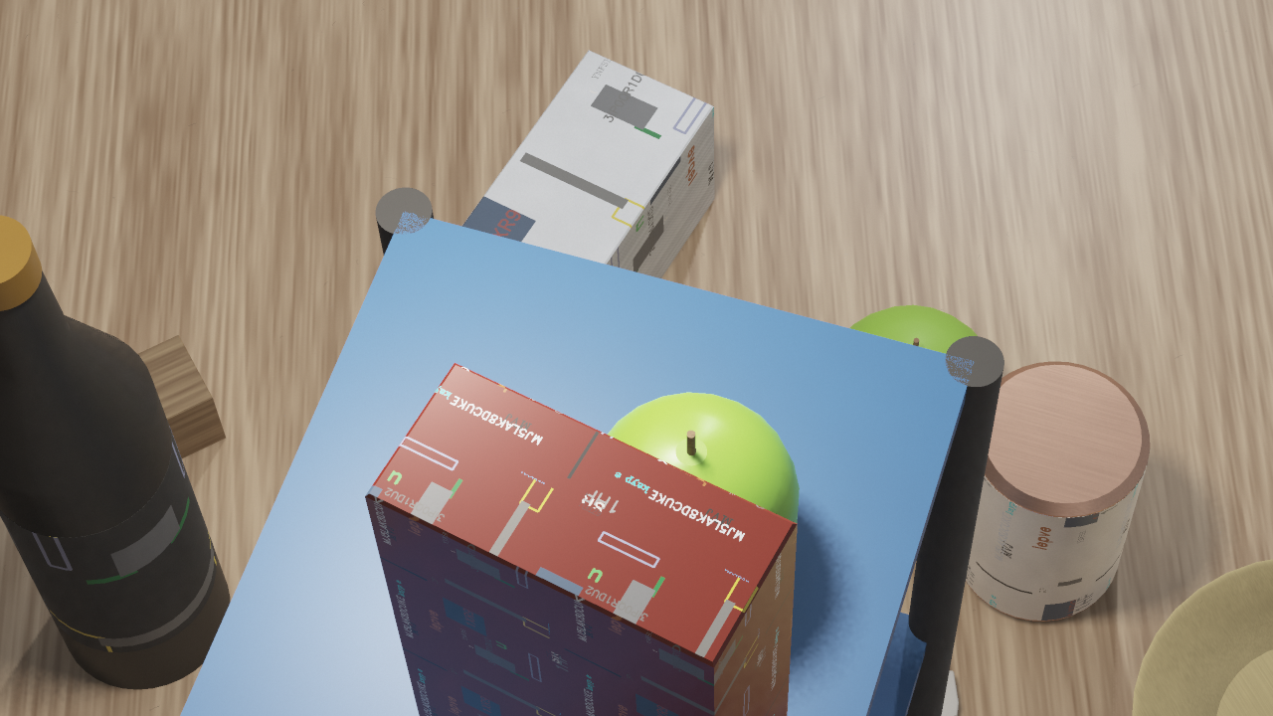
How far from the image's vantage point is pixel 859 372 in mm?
817

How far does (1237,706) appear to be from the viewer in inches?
45.96

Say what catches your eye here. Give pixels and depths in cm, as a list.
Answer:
- can (1056, 490): 110.4 cm

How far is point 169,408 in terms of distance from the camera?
1.22m

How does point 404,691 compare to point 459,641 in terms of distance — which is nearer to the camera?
point 459,641

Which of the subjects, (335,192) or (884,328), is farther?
(335,192)

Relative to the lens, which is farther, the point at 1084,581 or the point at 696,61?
the point at 696,61

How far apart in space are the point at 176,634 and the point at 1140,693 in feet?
1.37

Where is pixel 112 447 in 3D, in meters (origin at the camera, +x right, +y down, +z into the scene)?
(-0.201, 0.035, 1.029)

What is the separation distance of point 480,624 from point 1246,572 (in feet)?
2.13

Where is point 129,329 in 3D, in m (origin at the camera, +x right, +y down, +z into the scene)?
(-0.243, -0.014, 1.285)

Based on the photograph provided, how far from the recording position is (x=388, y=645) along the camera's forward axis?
775 millimetres

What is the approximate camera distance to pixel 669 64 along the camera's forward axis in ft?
4.45

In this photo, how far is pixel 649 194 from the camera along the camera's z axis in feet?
4.01

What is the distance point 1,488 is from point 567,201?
1.009 feet

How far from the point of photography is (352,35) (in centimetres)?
137.1

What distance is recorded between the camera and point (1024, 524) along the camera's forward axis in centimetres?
111.7

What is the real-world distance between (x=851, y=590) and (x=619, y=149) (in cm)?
48.8
